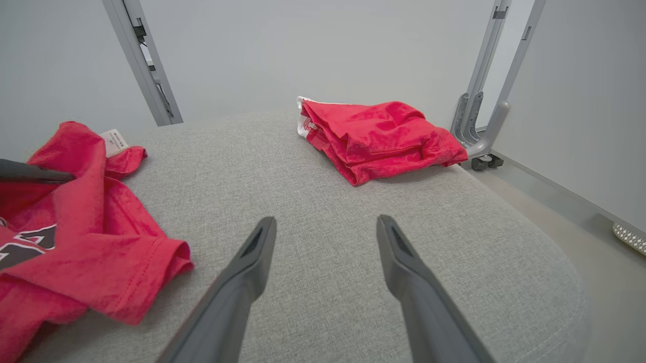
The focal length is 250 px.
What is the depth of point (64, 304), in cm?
13.4
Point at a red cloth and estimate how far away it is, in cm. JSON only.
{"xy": [91, 256], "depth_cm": 15.2}
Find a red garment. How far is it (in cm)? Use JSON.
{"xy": [380, 141], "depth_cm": 26.9}
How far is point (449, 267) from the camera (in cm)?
19.6
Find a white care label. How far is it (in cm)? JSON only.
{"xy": [115, 142], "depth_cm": 29.6}
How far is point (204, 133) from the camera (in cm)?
37.4
